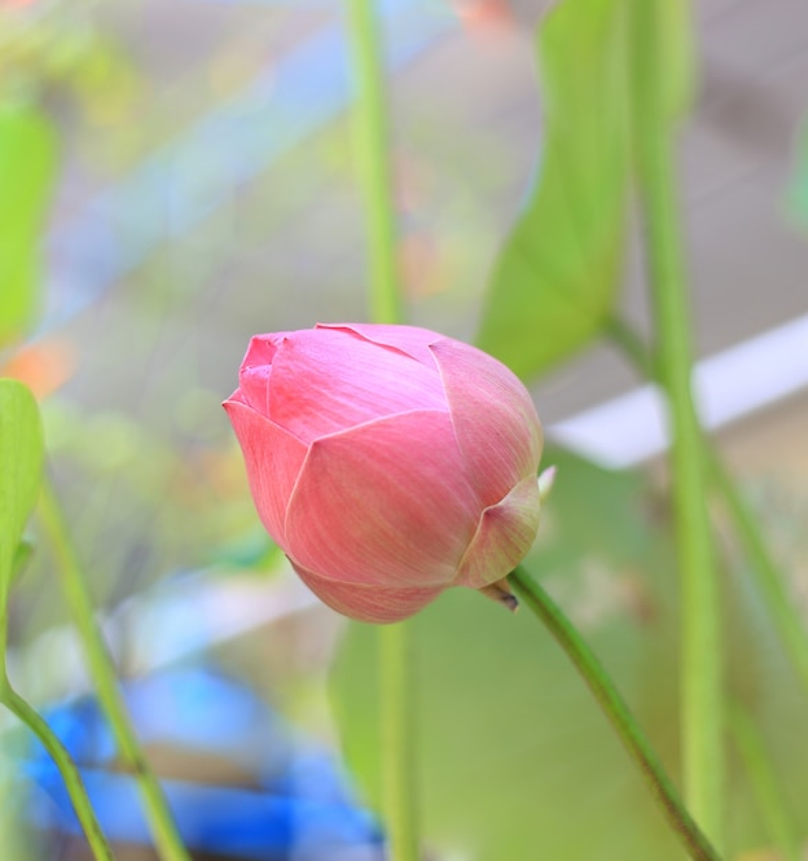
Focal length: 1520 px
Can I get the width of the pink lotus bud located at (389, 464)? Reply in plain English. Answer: I'd put it at 0.076 m.
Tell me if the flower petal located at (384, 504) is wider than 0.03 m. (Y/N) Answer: Y.
